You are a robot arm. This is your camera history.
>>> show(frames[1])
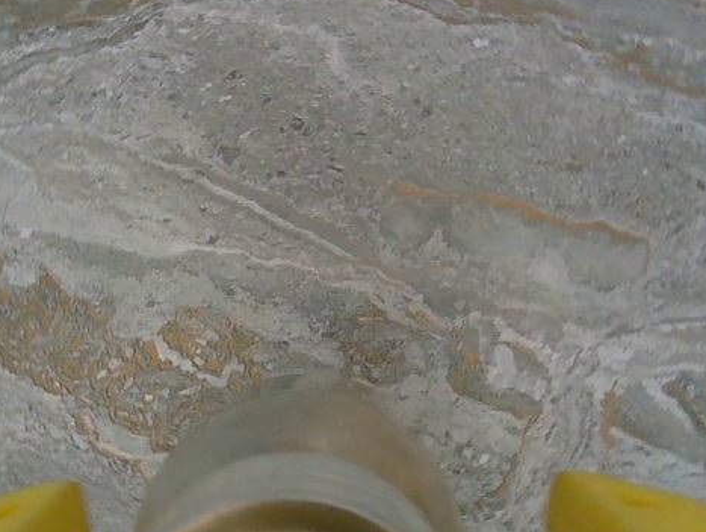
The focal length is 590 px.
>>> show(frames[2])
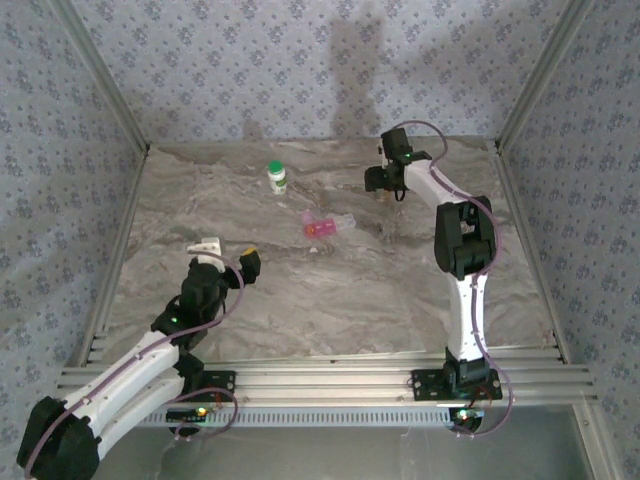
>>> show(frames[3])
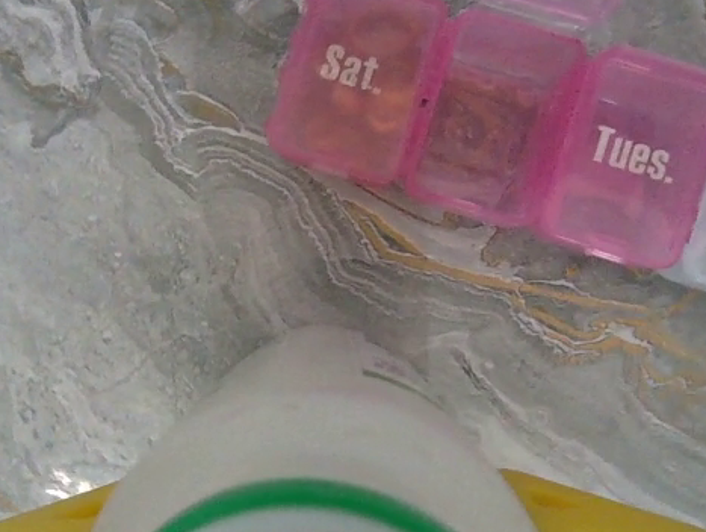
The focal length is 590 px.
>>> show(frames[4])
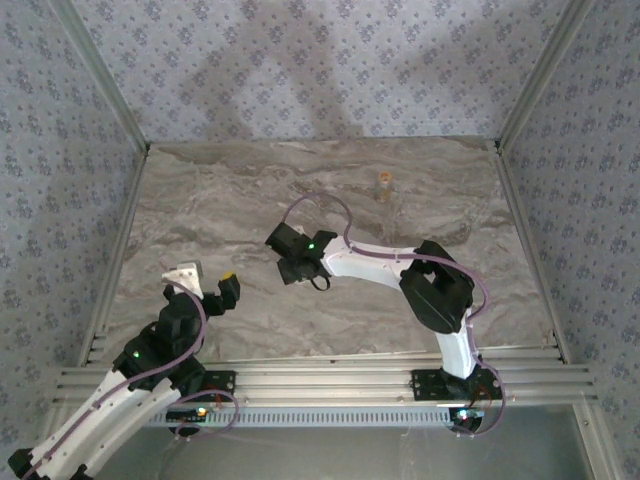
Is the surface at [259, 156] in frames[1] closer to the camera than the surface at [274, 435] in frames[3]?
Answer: No
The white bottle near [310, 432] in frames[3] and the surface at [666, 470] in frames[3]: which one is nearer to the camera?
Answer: white bottle near [310, 432] in frames[3]
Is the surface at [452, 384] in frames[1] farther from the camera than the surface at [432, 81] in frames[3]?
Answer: Yes
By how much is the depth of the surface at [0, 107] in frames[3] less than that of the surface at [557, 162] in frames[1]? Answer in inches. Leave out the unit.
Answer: 0.9
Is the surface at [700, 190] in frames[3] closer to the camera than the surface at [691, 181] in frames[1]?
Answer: Yes
